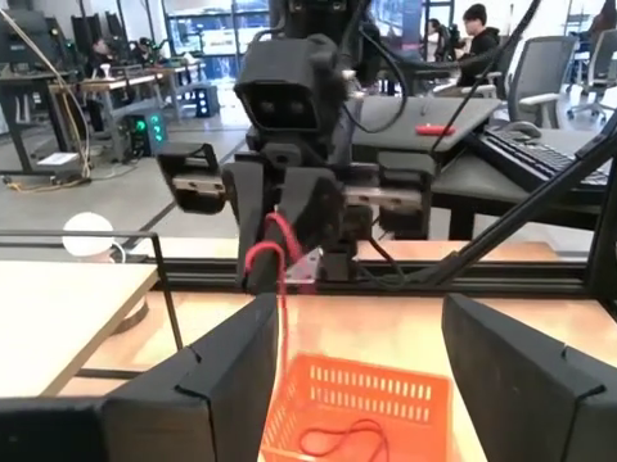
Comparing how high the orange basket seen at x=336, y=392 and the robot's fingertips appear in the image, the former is lower.
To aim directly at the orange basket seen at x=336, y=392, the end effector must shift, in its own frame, down.
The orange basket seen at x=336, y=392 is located 33 cm from the end effector's fingertips.
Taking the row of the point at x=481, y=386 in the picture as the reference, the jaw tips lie above it.
